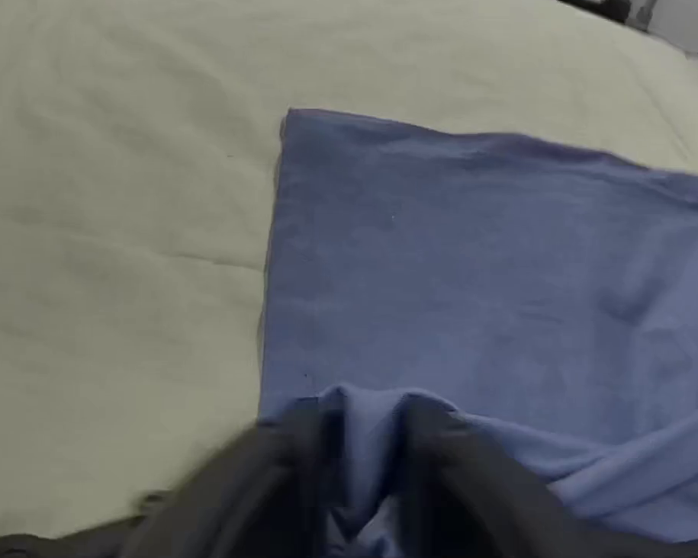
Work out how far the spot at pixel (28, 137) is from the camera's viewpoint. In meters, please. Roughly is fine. Around 0.21 m.
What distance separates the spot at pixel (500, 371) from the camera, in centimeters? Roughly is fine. About 17 cm from the camera.
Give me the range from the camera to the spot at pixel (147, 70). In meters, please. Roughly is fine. Its depth is about 0.27 m.
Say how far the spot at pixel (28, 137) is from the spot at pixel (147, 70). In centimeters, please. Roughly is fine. Estimated: 10 cm.
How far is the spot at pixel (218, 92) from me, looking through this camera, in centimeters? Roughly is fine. It's 27 cm away.
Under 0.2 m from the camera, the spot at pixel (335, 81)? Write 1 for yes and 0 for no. 0
